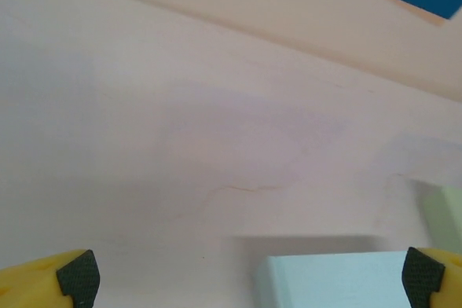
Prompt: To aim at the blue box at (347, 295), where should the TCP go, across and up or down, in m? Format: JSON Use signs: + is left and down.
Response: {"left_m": -0.08, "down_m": 0.13}

